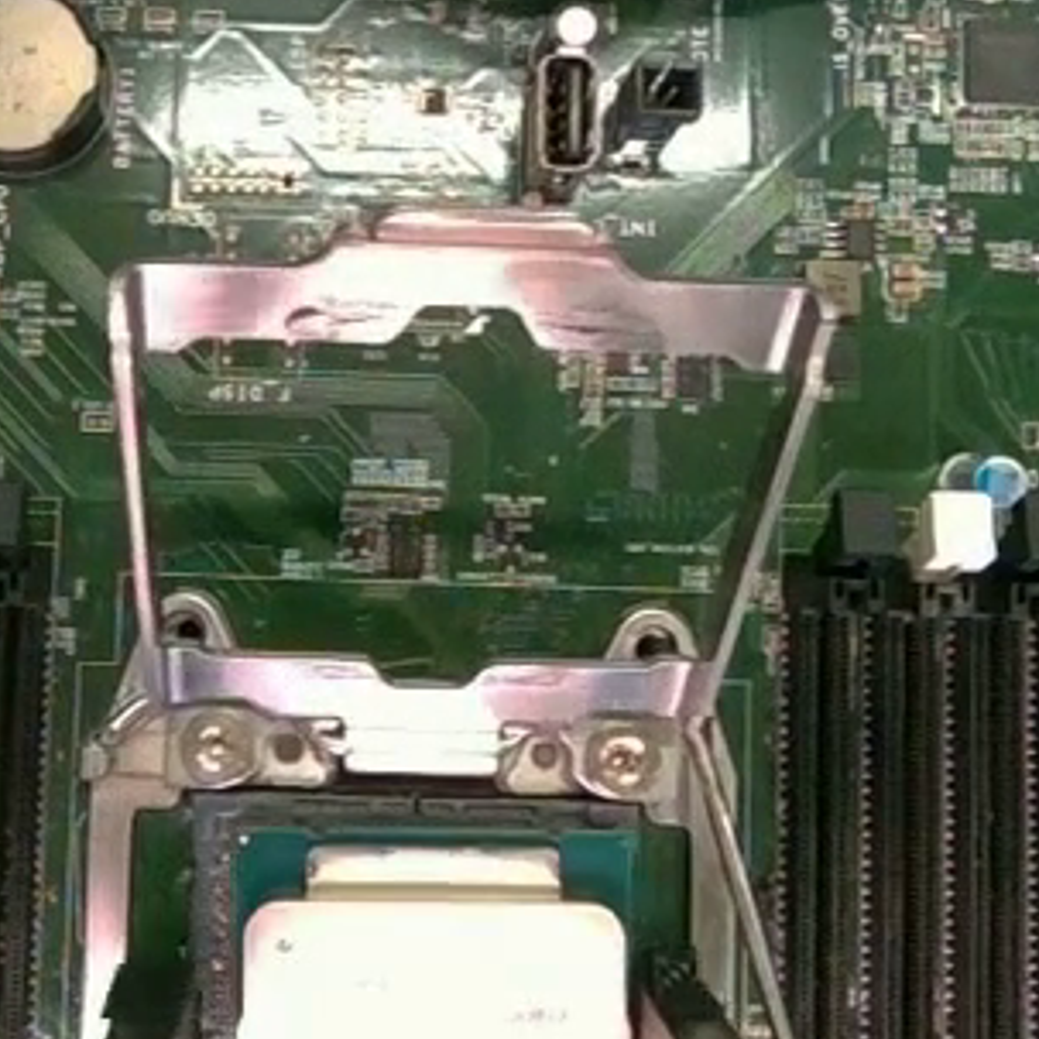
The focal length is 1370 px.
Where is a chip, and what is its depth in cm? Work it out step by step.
Position in the image: (1006, 49)
Edges: (1008, 18), (1008, 108)
Apparent size = 108 − 18 = 90 px
Actual size ≈ 1.1 cm
Distance = focal length × actual size ÷ apparent size = 1370 × 1.1 ÷ 90 = 16.7 cm
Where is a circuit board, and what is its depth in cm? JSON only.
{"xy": [924, 135], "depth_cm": 16.9}
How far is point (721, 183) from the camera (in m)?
0.168
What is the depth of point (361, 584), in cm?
16.3
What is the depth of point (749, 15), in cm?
17.0
